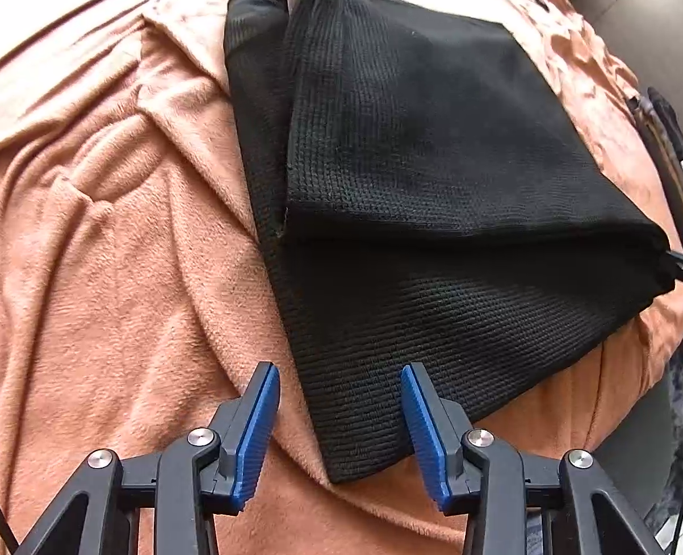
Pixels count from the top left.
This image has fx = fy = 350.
**Question:** Which is nearer to the camera, would you say: the spot at pixel (415,20) or the spot at pixel (54,361)?
**Answer:** the spot at pixel (54,361)

**Question:** What's the depth to the spot at pixel (46,341)?
**Answer:** ~4in

**Question:** How long would a straight line from the spot at pixel (46,341) to the spot at pixel (321,455) be?
**Answer:** ~5in

**Question:** Less than 20in between the lens and the spot at pixel (621,374)? Return a boolean.
**Answer:** true

